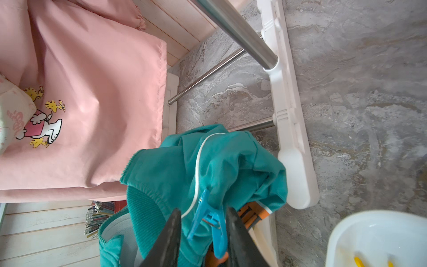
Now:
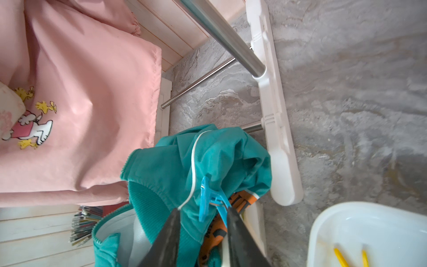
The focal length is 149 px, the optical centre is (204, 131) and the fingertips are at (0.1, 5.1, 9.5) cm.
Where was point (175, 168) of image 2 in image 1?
[178, 172]
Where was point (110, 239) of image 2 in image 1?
[113, 241]
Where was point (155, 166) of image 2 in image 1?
[156, 169]
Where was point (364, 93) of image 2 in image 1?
[395, 84]
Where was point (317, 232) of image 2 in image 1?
[336, 242]
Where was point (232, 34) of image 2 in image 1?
[241, 23]
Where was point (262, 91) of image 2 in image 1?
[273, 85]
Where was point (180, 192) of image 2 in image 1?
[181, 200]
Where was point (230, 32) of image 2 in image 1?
[239, 21]
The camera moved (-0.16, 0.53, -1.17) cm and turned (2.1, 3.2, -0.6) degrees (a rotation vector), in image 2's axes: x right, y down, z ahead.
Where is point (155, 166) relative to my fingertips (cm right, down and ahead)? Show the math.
In image 1: (156, 169)
Lens distortion: small
Without the rotation = (156, 169) rotated by (-2.1, -3.2, 0.6) degrees = (146, 175)
Disparity in x = 146 − 155 = -9 px, too small to triangulate
Depth ≈ 17.0 cm
Right of the camera ≈ -5.7 cm
Down from the camera ≈ 3.7 cm
From the fingertips = (right, down, depth) − fingertips = (-5.7, 3.7, 17.0) − (0.1, 5.1, 9.5) = (-5.8, -1.4, 7.5) cm
Between the fingers? no
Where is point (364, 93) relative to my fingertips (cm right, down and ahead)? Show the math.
In image 1: (395, 84)
Lens distortion: small
Without the rotation = (395, 84) rotated by (-2.1, -3.2, 0.6) degrees = (373, 95)
Disparity in x = 373 − 364 = 9 px, too small to triangulate
Depth ≈ 19.7 cm
Right of the camera ≈ 21.2 cm
Down from the camera ≈ -4.7 cm
From the fingertips = (right, down, depth) − fingertips = (21.2, -4.7, 19.7) − (0.1, 5.1, 9.5) = (21.1, -9.8, 10.2) cm
Between the fingers? no
